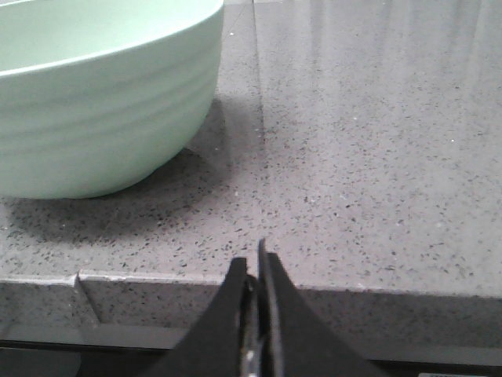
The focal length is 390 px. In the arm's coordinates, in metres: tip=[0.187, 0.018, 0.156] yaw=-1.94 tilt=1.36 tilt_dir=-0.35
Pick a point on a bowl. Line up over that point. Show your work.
Bowl: pixel (108, 80)
Spot straight below the gripper: (272, 376)
Error right in the image ~ -0.057 m
Error up in the image ~ 0.077 m
Image right, in the arm's axes = (cos(yaw), sin(yaw)) = (cos(-1.94), sin(-1.94)) = (-0.361, -0.933)
Image up, in the arm's axes = (-sin(yaw), cos(yaw)) = (0.933, -0.361)
Move = error right * image right + error up * image up = -0.057 * (-0.361, -0.933) + 0.077 * (0.933, -0.361) = (0.092, 0.025) m
Goal = tip + move = (0.187, 0.018) + (0.092, 0.025) = (0.279, 0.043) m
Distance to move = sqrt(0.092**2 + 0.025**2) = 0.095 m
Lined up already (within 0.02 m)? 0.095 >= 0.02, so no
